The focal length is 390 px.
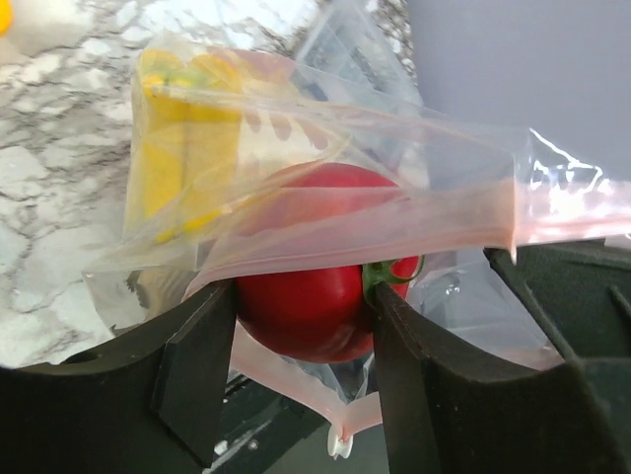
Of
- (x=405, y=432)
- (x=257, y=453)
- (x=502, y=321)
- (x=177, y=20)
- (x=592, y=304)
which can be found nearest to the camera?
(x=405, y=432)

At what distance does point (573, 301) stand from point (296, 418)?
45.9 cm

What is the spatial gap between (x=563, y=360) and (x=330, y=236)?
0.085 metres

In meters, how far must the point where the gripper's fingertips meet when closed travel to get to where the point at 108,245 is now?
0.270

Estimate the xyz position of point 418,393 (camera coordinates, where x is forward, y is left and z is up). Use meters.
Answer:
(0.077, -0.020, -0.030)

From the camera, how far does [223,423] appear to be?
17.39 inches

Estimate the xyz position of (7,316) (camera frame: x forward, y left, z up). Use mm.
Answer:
(302, 246, -59)

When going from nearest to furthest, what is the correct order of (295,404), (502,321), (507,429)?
(507,429) → (295,404) → (502,321)

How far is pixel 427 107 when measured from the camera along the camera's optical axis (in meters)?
0.670

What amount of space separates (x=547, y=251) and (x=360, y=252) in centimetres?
5.6

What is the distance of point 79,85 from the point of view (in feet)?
1.057

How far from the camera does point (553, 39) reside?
0.514 m

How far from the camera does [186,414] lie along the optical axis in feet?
0.304

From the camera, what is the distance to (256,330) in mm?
141

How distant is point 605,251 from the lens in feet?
0.382

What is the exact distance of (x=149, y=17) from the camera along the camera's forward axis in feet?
1.163

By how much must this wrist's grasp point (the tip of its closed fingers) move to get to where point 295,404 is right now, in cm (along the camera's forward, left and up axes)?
(35.8, 2.4, -19.5)

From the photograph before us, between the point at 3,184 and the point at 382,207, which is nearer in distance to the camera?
the point at 382,207

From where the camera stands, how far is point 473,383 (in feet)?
0.163

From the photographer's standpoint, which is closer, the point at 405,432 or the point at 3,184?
the point at 405,432

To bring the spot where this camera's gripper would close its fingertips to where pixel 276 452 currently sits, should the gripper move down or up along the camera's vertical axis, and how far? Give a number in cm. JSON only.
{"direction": "down", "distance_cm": 25.2}

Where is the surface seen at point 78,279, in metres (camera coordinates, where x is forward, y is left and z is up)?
(0.333, 0.209, -0.033)

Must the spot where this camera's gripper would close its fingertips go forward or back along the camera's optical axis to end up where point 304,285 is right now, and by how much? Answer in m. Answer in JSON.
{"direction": "back", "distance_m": 0.021}

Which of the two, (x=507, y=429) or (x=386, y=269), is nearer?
(x=507, y=429)

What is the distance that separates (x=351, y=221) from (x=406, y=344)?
51 mm

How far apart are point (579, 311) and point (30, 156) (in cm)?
37.3

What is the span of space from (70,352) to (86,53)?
0.256 metres
